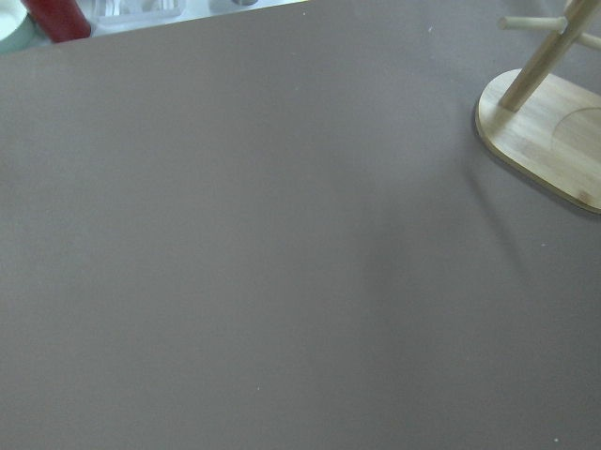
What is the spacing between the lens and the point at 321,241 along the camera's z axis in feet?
1.538

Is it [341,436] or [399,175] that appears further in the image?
[399,175]

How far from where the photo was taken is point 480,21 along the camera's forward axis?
1.826ft

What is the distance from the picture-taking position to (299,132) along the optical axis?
510mm

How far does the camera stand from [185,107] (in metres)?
0.522

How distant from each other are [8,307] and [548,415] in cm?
54.7

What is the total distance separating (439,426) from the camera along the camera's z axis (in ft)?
1.350

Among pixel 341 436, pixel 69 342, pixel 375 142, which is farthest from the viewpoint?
pixel 375 142

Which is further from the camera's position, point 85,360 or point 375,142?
point 375,142

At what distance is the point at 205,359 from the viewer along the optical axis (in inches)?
17.01

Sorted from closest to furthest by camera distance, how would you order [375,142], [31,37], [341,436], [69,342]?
[341,436]
[69,342]
[375,142]
[31,37]

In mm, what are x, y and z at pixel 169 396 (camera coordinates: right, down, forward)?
(-127, 163, 422)

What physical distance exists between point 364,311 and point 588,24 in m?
0.327

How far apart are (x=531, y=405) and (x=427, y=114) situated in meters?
0.327

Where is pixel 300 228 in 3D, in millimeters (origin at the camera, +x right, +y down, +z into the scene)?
(0, 1, 474)

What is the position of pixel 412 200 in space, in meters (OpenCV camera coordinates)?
(0.123, -0.030, 0.482)

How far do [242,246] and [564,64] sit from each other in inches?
17.76

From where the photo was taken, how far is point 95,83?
53.4cm

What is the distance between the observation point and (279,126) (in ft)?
1.683

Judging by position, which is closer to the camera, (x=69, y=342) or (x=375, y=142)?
(x=69, y=342)

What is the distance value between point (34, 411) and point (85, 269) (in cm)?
14.3

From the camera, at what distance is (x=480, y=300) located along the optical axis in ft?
1.469

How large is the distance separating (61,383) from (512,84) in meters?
0.563
